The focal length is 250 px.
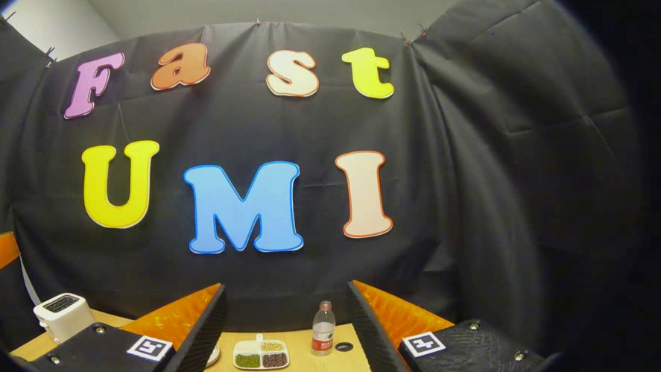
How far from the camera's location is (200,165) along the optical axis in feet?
2.08

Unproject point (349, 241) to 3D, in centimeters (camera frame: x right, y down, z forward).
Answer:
(6.6, 20.0, 74.3)

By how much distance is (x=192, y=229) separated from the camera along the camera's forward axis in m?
0.61

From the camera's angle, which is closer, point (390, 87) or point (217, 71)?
point (217, 71)

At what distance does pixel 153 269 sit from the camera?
1.811 ft

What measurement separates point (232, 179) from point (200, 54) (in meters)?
0.56

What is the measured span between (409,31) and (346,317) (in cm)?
154.2

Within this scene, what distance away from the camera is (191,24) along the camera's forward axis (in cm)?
77.0

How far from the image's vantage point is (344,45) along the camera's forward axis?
836 mm

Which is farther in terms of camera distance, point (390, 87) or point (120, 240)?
point (390, 87)

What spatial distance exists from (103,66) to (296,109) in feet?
2.83

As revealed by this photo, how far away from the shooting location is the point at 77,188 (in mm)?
453

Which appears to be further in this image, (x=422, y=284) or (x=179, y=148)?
(x=422, y=284)

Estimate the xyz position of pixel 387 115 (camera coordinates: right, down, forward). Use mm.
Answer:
(222, -294, 839)

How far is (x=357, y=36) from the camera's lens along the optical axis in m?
0.86

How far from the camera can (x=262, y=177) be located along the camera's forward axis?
2.245ft

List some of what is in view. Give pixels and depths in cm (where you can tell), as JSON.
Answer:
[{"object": "bottle", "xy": [323, 329], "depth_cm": 53.0}, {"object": "white toaster", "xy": [61, 312]}, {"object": "divided dish", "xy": [261, 355], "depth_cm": 49.2}]

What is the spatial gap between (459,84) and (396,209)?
60.2 cm
